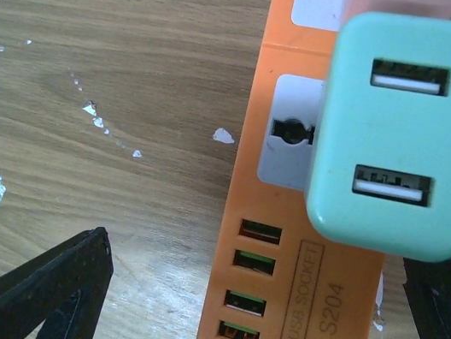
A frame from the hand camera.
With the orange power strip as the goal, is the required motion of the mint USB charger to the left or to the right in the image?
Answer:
left
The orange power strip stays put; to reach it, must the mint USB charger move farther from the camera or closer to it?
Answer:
farther
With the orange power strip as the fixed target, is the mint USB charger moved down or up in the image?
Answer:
down
